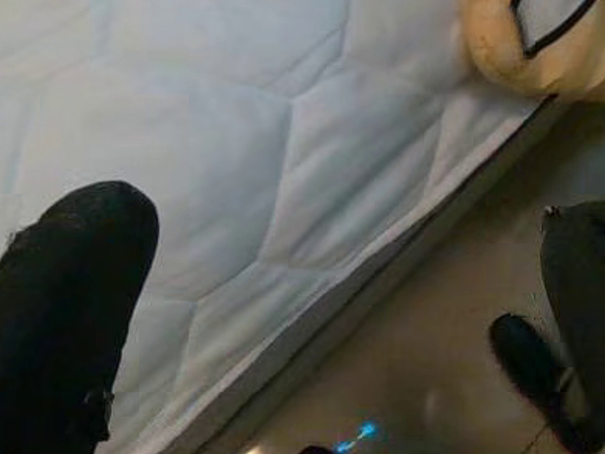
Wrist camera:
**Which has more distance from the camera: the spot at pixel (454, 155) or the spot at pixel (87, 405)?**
The farther one is the spot at pixel (454, 155).

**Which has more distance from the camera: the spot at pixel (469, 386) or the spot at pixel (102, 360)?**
The farther one is the spot at pixel (469, 386).

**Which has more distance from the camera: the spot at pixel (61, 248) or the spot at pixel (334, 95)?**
The farther one is the spot at pixel (334, 95).

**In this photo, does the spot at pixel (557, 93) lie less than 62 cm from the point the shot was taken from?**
Yes.

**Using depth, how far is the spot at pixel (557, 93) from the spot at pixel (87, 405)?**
Around 35.5 cm.

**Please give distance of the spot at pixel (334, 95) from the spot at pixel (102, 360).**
25.0 cm or so.

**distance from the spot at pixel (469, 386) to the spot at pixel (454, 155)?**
It's about 55.4 cm.

